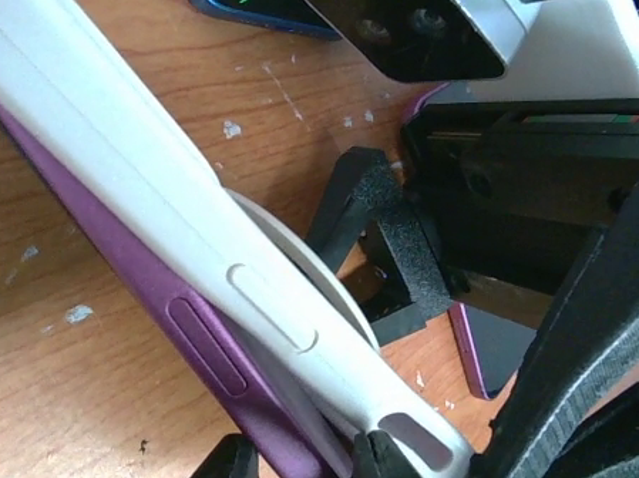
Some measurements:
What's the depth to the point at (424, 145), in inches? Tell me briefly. Roughly 7.6 inches.
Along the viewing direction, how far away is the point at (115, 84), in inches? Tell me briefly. Approximately 2.6 inches.
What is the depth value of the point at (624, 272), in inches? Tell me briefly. Close to 4.0 inches.
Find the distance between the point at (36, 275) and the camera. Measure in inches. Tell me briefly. 4.8 inches or so.
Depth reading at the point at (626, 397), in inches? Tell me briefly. Approximately 5.0 inches.
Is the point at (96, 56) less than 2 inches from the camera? Nope.
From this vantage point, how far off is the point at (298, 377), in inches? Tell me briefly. About 3.3 inches from the camera.
